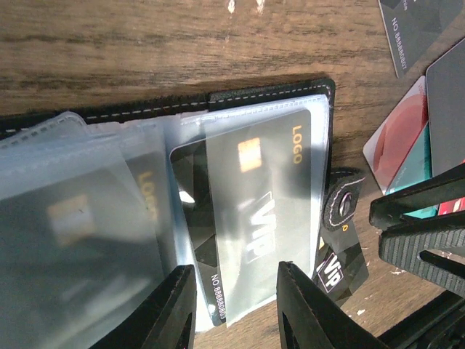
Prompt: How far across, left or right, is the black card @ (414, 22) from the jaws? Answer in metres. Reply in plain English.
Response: About 0.083 metres right, I think.

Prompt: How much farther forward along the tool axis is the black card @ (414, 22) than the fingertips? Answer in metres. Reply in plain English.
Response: 0.077 metres or so.

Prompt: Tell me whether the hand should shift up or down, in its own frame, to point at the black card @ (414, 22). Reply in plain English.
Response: The gripper should go up.

